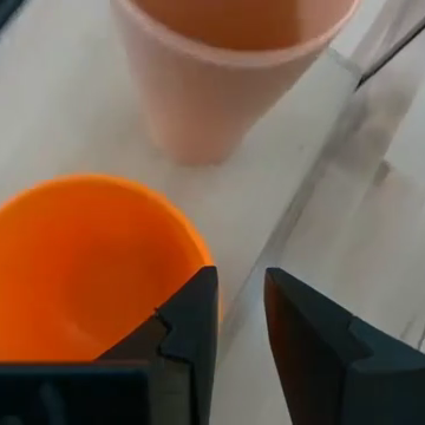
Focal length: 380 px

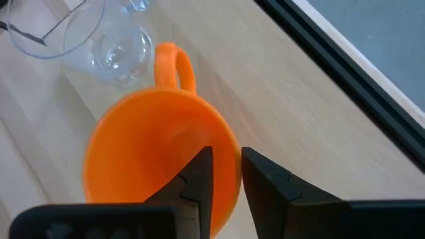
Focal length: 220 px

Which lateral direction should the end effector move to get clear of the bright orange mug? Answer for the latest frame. Right.
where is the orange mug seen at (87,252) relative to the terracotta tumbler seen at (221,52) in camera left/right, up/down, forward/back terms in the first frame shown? 5.4cm left / 5.7cm down / 6.4cm forward.
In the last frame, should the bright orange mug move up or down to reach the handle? Up.
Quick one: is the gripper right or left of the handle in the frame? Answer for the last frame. Right.
